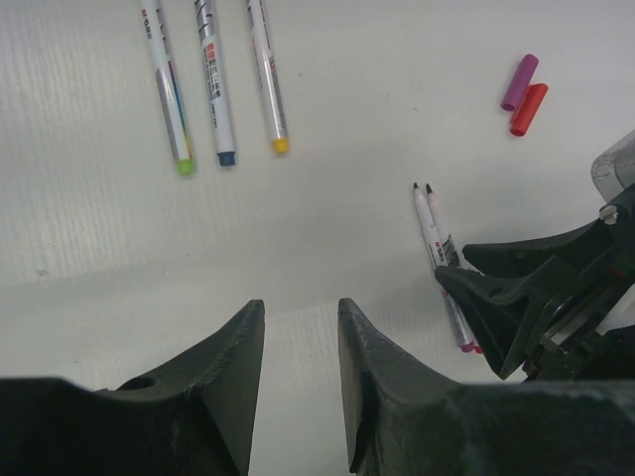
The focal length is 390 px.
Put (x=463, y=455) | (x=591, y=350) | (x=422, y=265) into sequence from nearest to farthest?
(x=463, y=455), (x=591, y=350), (x=422, y=265)

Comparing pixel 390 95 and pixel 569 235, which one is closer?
pixel 569 235

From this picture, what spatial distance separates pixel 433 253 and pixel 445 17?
167 millimetres

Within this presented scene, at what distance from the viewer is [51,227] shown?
0.207m

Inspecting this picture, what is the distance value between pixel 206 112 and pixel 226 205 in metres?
0.056

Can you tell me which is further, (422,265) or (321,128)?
(422,265)

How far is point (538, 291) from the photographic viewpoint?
6.11 inches

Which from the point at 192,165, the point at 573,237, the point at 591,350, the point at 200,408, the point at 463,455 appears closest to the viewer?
the point at 463,455

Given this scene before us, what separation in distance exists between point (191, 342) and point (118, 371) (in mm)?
43

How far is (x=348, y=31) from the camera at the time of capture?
0.815ft

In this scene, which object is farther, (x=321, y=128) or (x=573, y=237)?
(x=321, y=128)

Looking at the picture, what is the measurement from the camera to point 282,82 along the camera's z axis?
0.239 m

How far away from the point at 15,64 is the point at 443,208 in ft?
0.878

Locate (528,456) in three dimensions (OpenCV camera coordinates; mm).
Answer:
(18, 19, 34)

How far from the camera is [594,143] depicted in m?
0.320

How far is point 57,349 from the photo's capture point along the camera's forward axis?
0.696 feet

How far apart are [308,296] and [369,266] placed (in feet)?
0.155

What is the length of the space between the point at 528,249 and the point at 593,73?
0.202 meters

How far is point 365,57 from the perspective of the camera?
0.253 meters

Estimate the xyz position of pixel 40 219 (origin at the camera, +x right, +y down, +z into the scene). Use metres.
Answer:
(-0.152, -0.012, 0.205)

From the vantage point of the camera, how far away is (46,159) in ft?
0.668

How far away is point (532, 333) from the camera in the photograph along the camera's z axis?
0.168 m

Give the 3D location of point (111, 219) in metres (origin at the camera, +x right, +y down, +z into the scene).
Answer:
(-0.118, -0.012, 0.215)
